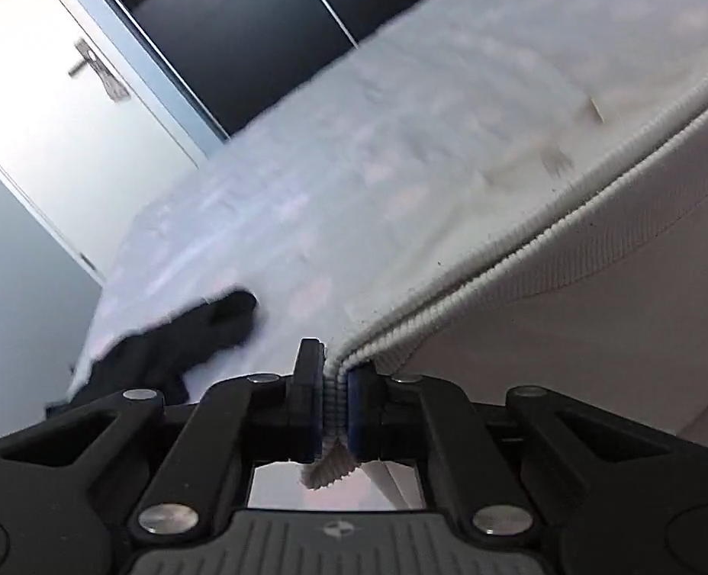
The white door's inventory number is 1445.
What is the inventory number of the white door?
The white door's inventory number is 1445.
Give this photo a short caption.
Gripper holding pale ribbed fabric
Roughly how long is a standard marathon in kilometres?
A standard marathon is about 42.2 kilometres long.
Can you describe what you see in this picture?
My gripper is holding the ribbed edge of a pale fabric item above a light patterned surface that looks like a bed, with a black cloth item lying on it and a white door and dark panels in the background.
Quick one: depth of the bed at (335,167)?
Relative to the camera, the bed at (335,167) sits at a depth of 3.2 ft.
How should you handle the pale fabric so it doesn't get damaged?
Grip firmly, lift slowly, avoid stretching
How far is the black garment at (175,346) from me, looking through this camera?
The range from the camera to the black garment at (175,346) is 2.3 ft.
